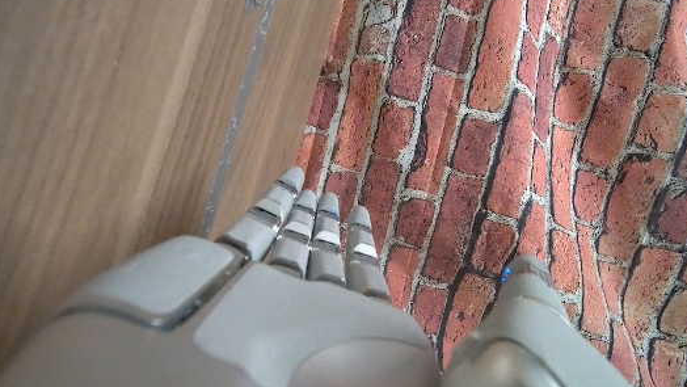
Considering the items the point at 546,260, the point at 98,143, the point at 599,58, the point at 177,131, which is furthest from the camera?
the point at 599,58

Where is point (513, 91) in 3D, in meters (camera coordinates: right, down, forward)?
(0.276, -0.152, 0.473)

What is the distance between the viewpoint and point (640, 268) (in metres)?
0.507

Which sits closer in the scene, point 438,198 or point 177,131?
point 177,131

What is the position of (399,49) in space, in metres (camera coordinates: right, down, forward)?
(0.096, -0.224, 0.507)

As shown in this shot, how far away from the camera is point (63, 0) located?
0.101 m

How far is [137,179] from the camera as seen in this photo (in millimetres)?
148

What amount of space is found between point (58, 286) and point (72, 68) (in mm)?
77

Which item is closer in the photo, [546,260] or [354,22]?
[546,260]

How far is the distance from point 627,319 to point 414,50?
0.607m

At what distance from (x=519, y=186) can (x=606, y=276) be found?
0.865 feet

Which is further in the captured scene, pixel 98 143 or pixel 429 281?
pixel 429 281

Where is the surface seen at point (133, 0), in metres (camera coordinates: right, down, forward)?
(-0.084, -0.071, 0.126)

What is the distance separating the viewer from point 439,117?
1.615ft

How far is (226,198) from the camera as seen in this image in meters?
0.256

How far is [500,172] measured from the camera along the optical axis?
469 mm

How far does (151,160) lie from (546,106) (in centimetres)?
60.8

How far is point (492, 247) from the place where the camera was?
0.475 meters

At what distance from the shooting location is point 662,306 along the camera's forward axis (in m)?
0.503

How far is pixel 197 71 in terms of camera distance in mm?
177

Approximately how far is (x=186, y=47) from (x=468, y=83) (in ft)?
1.466

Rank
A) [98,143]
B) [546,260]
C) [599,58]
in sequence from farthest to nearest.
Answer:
[599,58] > [546,260] > [98,143]

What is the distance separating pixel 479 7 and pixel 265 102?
16.19 inches
